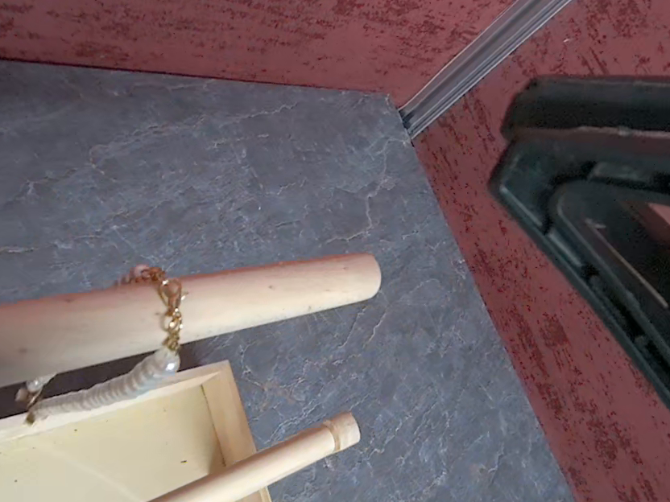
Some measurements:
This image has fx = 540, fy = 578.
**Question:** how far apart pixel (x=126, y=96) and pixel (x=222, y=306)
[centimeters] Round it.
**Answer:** 38 cm

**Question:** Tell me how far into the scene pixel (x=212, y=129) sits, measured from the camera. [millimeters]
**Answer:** 529 mm

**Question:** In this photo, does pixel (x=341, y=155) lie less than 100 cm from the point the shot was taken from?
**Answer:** yes

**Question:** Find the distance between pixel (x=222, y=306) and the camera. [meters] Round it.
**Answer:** 0.16 m

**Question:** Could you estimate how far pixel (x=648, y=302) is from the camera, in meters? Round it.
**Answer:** 0.13 m

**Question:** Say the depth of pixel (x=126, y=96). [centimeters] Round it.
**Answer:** 48 cm

